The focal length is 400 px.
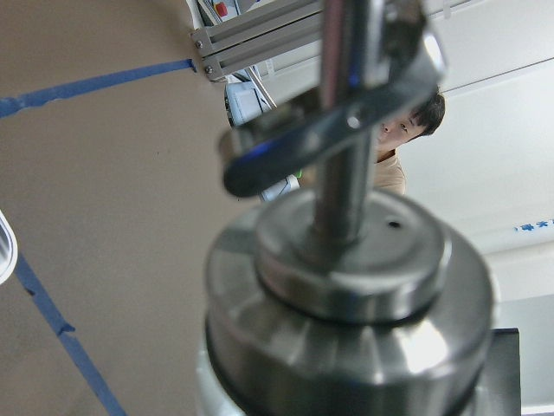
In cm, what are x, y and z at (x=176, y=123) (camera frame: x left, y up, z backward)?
(11.1, 9.0, -43.4)

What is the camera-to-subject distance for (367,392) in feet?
0.38

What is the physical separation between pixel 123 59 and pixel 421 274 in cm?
34.5

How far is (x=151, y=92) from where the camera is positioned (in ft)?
1.32

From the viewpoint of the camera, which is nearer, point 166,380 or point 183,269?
point 166,380

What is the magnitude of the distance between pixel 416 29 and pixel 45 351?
24.2cm

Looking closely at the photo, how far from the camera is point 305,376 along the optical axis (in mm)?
118

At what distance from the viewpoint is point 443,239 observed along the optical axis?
0.14 metres

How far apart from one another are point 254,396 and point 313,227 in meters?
0.06

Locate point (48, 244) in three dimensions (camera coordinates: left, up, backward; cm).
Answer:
(14.0, -2.3, -24.4)

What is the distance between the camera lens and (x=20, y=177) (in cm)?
23.7

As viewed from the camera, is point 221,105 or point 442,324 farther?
point 221,105

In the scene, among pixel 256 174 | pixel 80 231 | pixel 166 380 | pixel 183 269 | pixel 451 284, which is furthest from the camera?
pixel 183 269

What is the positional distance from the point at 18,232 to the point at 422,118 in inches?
45.69

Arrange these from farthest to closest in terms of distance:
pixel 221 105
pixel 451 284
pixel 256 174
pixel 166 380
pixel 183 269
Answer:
1. pixel 221 105
2. pixel 183 269
3. pixel 166 380
4. pixel 451 284
5. pixel 256 174

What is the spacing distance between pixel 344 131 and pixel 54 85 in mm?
250

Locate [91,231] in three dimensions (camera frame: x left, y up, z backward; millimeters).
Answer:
(131, -18, -280)

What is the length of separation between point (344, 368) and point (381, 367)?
0.01 m

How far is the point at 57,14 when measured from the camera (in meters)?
0.30

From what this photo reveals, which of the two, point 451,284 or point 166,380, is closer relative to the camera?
point 451,284

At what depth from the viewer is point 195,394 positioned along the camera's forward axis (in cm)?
34.6

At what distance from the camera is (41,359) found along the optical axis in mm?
221

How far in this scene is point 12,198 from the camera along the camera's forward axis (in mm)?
229
